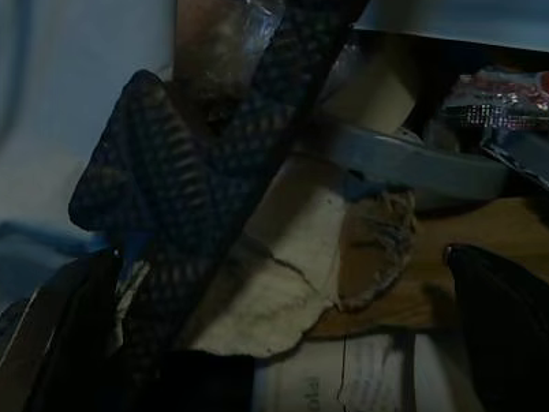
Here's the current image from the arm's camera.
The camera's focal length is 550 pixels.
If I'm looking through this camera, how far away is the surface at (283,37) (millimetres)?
Around 94 millimetres.
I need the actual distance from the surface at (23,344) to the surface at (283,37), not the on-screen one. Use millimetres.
Close to 62 millimetres.
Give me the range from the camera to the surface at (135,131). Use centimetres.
About 10.3 centimetres from the camera.
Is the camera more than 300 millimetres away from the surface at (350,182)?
no
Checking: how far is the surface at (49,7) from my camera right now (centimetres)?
11.2 centimetres.
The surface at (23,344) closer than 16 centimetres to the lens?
yes
